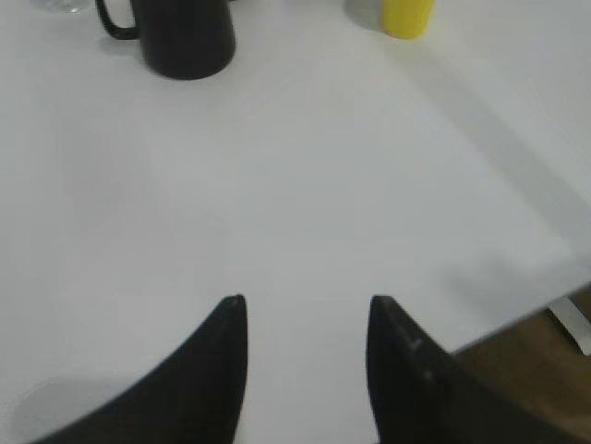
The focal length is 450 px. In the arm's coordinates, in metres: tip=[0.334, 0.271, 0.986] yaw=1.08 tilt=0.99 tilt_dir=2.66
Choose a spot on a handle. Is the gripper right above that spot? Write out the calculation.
Handle: at (117, 32)
Spot straight below the gripper: (307, 441)
Offset right in the picture ≈ -0.172 m
Offset up in the picture ≈ 0.337 m
Picture right, in the arm's axes = (cos(yaw), sin(yaw)) = (cos(1.08), sin(1.08)) = (0.471, 0.882)
Picture up, in the arm's axes = (-sin(yaw), cos(yaw)) = (-0.882, 0.471)
Move = offset right × picture right + offset up × picture up = -0.172 × (0.471, 0.882) + 0.337 × (-0.882, 0.471) = (-0.378, 0.007) m
New position = tip + move = (0.334, 0.271) + (-0.378, 0.007) = (-0.044, 0.278) m
Distance to move = √((-0.378)² + 0.007²) = 0.378 m
Lined up (within 0.02 m)? 0.378 ≥ 0.02, so no
